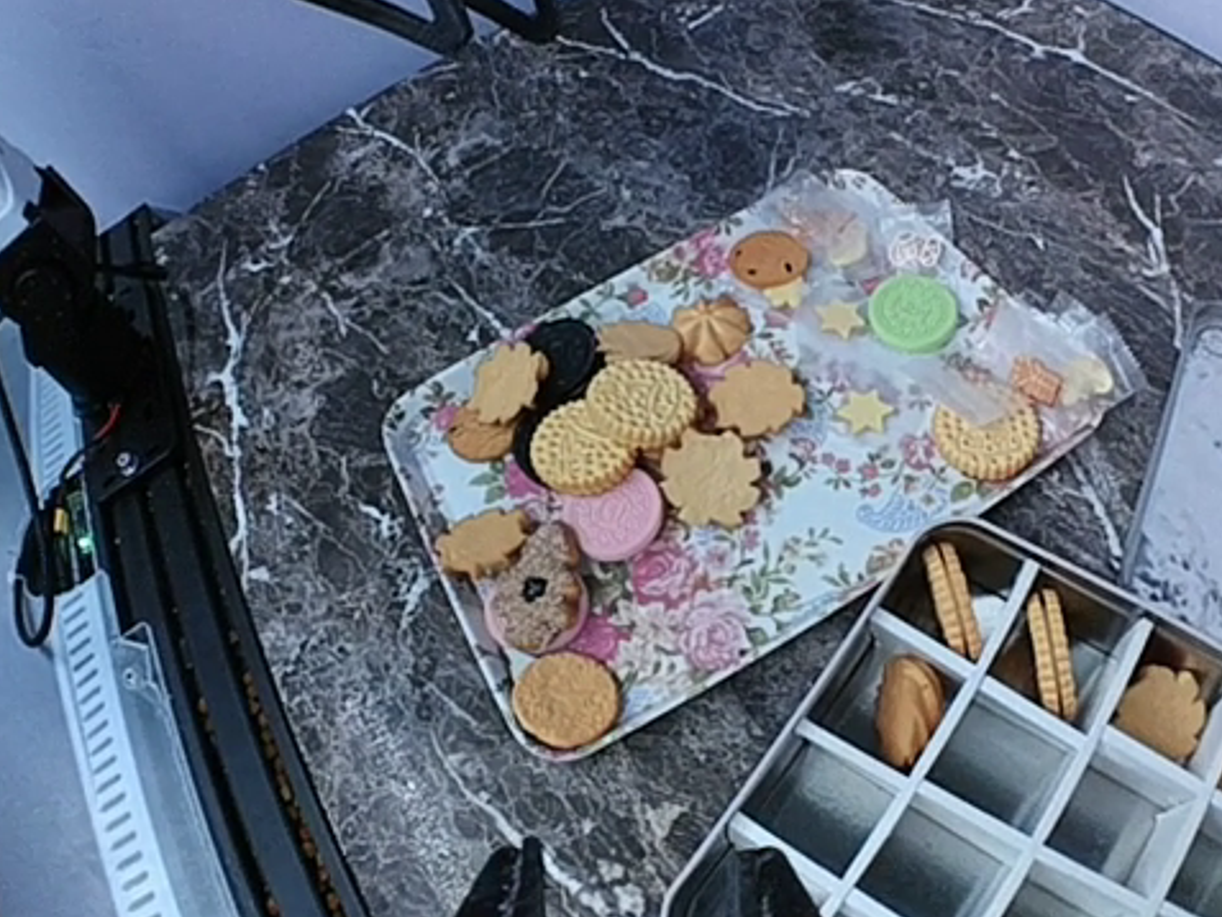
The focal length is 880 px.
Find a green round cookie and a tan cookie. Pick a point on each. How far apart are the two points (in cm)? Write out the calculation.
Green round cookie: at (910, 308), depth ≈ 40.8 cm
Tan cookie: at (564, 700), depth ≈ 33.6 cm
Gap across the image ≈ 23.2 cm
Depth gap = 40.8 - 33.6 = 7.2 cm
Total distance = √(gap across the image² + depth gap²) = √(23.2² + 7.2²) = 24.3 cm
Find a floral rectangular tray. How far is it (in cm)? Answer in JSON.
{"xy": [685, 616], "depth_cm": 35.7}
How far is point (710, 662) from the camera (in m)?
0.343
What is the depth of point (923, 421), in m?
0.382
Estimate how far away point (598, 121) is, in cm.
56.5
